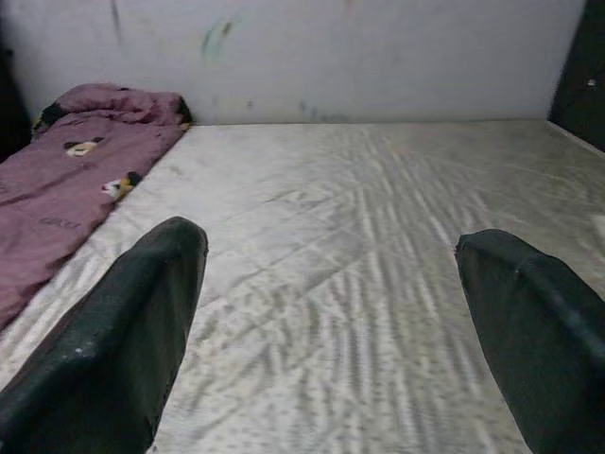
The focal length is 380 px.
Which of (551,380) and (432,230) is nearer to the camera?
(551,380)

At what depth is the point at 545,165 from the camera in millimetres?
1037

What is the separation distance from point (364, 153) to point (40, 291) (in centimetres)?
84.5

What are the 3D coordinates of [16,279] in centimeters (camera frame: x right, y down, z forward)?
(-50.7, 9.9, 67.5)

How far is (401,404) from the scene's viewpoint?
0.478 meters

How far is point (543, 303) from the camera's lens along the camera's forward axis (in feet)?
0.226

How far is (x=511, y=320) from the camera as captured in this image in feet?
0.259

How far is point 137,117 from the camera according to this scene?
4.150 ft

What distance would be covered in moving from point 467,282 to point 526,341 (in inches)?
1.09

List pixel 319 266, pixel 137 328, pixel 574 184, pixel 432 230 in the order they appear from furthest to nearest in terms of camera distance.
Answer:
1. pixel 574 184
2. pixel 432 230
3. pixel 319 266
4. pixel 137 328

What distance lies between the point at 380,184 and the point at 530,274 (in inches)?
35.45

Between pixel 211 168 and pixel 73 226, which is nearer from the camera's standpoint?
pixel 73 226

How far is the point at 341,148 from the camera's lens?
1.154 meters

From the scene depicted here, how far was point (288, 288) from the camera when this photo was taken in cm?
65.5

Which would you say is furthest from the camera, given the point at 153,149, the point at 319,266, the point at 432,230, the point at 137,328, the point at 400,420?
the point at 153,149

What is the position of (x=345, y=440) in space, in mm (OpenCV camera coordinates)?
(47, 250, 443)

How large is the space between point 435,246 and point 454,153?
47.4cm

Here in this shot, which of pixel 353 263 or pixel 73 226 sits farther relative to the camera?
pixel 73 226

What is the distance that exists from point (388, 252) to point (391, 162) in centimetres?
41.2

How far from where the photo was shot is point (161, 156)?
3.721ft

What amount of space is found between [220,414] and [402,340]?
267mm

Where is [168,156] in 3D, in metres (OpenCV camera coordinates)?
(-0.405, -0.198, 1.146)

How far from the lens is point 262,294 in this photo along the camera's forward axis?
646mm
